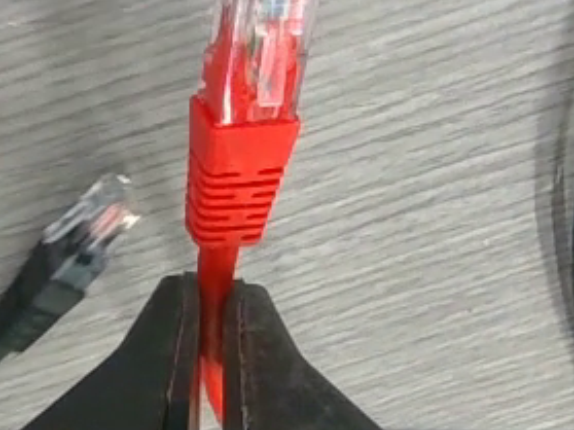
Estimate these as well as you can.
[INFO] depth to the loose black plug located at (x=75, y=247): 17 cm.
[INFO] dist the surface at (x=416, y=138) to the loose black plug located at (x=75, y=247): 7 cm.
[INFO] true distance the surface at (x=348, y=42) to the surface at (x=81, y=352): 9 cm.
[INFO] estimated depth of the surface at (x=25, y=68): 16 cm.
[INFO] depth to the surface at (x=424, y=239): 20 cm.
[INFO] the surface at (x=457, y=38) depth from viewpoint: 18 cm.
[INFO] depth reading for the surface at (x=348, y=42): 17 cm.
